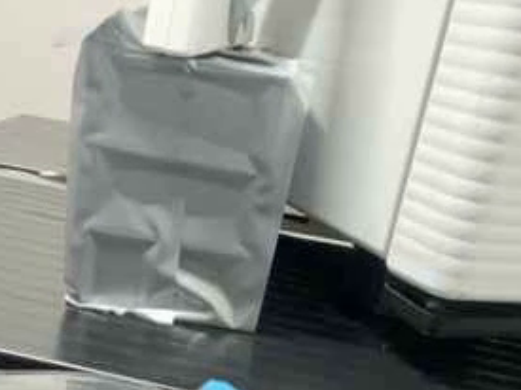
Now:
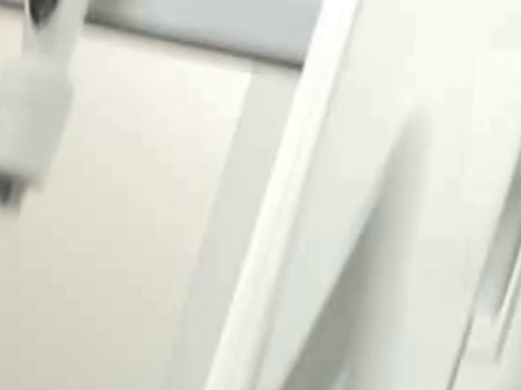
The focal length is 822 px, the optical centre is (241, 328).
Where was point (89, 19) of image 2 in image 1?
out of view
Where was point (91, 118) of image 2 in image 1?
out of view
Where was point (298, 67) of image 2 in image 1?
out of view
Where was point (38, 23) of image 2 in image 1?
out of view
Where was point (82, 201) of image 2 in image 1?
out of view
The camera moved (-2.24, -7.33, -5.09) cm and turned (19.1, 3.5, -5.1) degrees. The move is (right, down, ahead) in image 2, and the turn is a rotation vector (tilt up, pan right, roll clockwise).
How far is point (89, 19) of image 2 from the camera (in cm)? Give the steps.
In image 1: out of view, so can't triangulate
Depth ≈ 45.5 cm
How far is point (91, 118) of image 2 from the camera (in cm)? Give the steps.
In image 1: out of view, so can't triangulate
Depth ≈ 137.2 cm
